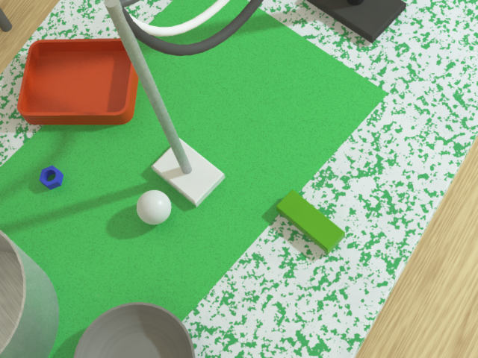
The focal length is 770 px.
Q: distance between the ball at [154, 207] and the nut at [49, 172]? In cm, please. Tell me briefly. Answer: 17.0 centimetres or so.
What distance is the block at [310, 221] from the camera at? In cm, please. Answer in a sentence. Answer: I'd say 92.4 centimetres.
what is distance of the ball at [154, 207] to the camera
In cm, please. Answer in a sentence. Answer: Its depth is about 93.2 centimetres.
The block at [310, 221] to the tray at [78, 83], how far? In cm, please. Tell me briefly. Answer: 38.5 centimetres or so.
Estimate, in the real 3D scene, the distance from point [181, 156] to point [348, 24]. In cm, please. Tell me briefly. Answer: Around 30.4 centimetres, point to point.
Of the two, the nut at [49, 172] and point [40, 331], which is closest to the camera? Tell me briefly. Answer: Point [40, 331], it seems.
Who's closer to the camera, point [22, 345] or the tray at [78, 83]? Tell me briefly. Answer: Closer: point [22, 345]
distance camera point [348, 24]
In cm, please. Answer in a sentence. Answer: The depth is 104.0 centimetres.
